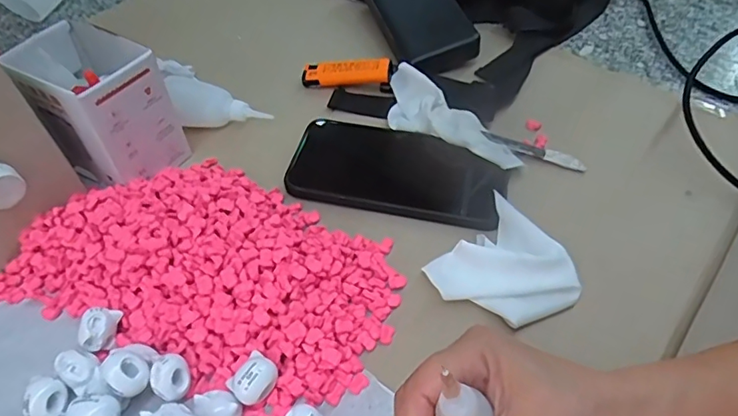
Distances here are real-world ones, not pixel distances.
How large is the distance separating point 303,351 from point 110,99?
0.207 m

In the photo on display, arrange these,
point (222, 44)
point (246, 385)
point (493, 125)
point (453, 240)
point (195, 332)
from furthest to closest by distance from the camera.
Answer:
point (222, 44)
point (493, 125)
point (453, 240)
point (195, 332)
point (246, 385)

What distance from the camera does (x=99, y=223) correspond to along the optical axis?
34.4 cm

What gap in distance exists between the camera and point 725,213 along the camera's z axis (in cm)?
37.5

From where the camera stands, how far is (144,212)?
33.9 centimetres

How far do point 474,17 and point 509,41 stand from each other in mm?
51

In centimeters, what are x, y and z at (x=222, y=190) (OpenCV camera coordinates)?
(-10.2, -1.2, 36.8)

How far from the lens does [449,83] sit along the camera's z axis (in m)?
0.449

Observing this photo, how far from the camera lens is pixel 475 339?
0.251 meters

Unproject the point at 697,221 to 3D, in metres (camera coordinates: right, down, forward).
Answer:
(0.239, 0.010, 0.385)

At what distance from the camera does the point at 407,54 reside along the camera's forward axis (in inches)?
19.21

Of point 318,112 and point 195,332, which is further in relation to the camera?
point 318,112

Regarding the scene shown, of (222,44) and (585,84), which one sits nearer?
(585,84)

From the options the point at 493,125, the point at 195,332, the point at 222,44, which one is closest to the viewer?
the point at 195,332

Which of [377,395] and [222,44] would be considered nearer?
[377,395]

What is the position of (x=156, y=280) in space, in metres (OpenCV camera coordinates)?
(-0.131, 0.044, 0.326)

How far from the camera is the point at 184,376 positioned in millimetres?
298

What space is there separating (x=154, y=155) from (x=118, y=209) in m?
0.063

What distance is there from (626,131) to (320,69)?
26.4 centimetres

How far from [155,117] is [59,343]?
0.164 metres

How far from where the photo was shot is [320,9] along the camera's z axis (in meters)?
0.578

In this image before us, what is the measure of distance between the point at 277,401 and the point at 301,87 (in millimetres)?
283

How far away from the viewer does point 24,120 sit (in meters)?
0.329
